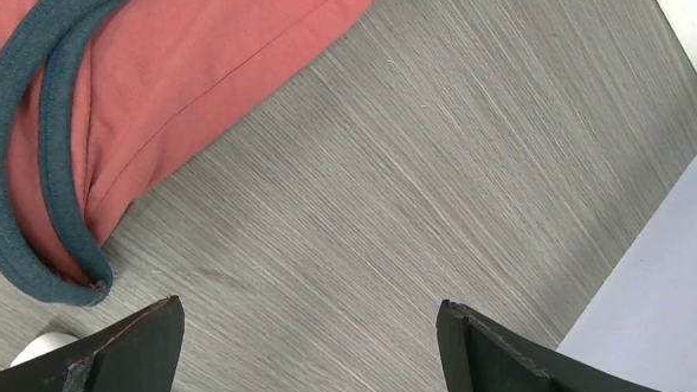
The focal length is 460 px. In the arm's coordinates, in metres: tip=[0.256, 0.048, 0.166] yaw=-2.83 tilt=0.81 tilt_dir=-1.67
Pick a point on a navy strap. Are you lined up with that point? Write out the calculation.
Navy strap: pixel (72, 11)
Spot straight below the gripper: (220, 250)
Error right in the picture: about -0.073 m
Error up in the picture: about 0.123 m
Picture right, in the arm's axes = (cos(yaw), sin(yaw)) = (cos(-2.83), sin(-2.83)) = (-0.952, -0.307)
Picture up, in the arm's axes = (-sin(yaw), cos(yaw)) = (0.307, -0.952)
Move = error right * picture right + error up * picture up = -0.073 * (-0.952, -0.307) + 0.123 * (0.307, -0.952) = (0.107, -0.095) m
Target = tip + move = (0.256, 0.048) + (0.107, -0.095) = (0.363, -0.047) m
Distance to move = sqrt(0.107^2 + (-0.095)^2) = 0.143 m
Lined up (within 0.02 m)? 0.143 >= 0.02, so no
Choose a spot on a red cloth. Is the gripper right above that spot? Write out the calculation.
Red cloth: pixel (198, 49)
Spot straight below the gripper: (220, 250)
Error right in the picture: about -0.014 m
Error up in the picture: about 0.114 m
Picture right, in the arm's axes = (cos(yaw), sin(yaw)) = (cos(-2.83), sin(-2.83)) = (-0.952, -0.307)
Picture up, in the arm's axes = (-sin(yaw), cos(yaw)) = (0.307, -0.952)
Move = error right * picture right + error up * picture up = -0.014 * (-0.952, -0.307) + 0.114 * (0.307, -0.952) = (0.048, -0.104) m
Target = tip + move = (0.256, 0.048) + (0.048, -0.104) = (0.304, -0.056) m
Distance to move = sqrt(0.048^2 + (-0.104)^2) = 0.115 m
Lined up (within 0.02 m)? 0.115 >= 0.02, so no
